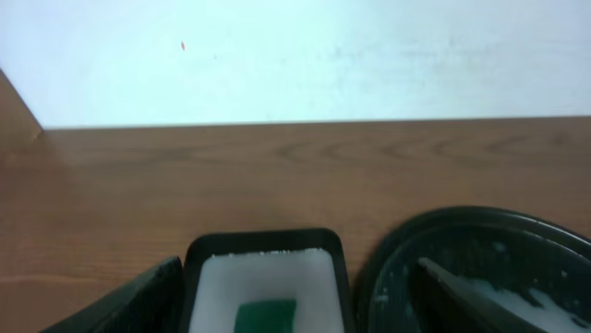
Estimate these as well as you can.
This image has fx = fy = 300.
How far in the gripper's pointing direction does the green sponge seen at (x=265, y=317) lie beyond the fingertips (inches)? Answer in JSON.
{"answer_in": 5.5}
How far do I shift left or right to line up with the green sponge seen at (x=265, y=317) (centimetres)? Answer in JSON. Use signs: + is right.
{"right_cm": -3.4}
